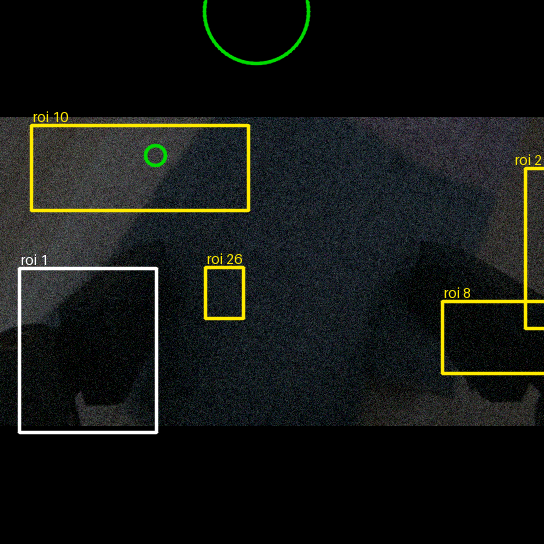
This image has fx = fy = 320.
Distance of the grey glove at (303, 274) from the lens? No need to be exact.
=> 10 cm
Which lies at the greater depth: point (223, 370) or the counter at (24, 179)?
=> The counter at (24, 179)
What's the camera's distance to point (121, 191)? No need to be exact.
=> 12 cm
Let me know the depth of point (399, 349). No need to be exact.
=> 10 cm
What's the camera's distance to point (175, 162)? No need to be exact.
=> 12 cm
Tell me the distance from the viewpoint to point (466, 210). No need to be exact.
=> 12 cm
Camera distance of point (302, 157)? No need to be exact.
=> 11 cm
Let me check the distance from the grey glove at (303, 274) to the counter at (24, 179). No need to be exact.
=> 11 cm
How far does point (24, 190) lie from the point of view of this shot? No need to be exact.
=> 11 cm
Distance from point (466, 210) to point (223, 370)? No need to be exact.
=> 10 cm
